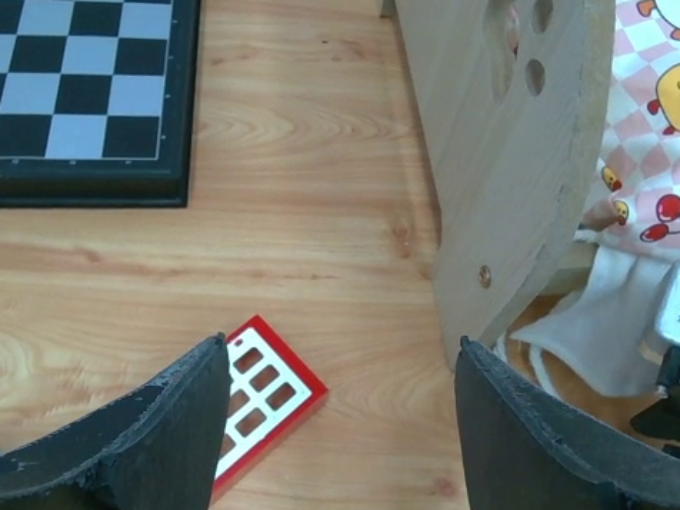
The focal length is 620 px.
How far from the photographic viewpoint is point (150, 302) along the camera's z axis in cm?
40.3

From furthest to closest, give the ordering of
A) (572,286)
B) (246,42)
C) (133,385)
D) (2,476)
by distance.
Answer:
(246,42) → (133,385) → (572,286) → (2,476)

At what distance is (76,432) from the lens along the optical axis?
8.8 centimetres

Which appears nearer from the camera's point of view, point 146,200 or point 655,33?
point 655,33

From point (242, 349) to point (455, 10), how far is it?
226 millimetres

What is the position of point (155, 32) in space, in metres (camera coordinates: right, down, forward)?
(-0.136, -0.164, 0.460)

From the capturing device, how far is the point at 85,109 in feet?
1.386

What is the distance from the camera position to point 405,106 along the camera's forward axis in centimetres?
49.6

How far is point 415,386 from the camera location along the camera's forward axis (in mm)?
391

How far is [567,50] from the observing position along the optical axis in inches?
8.90

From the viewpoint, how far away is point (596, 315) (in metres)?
0.316

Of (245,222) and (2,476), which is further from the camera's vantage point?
(245,222)

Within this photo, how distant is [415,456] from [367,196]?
187 mm

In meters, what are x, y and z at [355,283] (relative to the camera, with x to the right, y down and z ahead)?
(0.010, 0.020, 0.421)

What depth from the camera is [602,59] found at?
0.711ft

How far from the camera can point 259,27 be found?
52.2 cm

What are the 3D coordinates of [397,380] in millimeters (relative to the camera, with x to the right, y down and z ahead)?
(37, 80, 392)

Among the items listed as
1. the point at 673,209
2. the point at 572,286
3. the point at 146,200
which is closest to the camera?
the point at 673,209

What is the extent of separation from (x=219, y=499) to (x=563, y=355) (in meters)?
0.213

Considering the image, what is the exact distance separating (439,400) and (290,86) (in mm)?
271

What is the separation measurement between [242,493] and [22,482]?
0.311m

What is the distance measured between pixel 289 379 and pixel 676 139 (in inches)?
9.18

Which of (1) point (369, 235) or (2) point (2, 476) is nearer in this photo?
(2) point (2, 476)
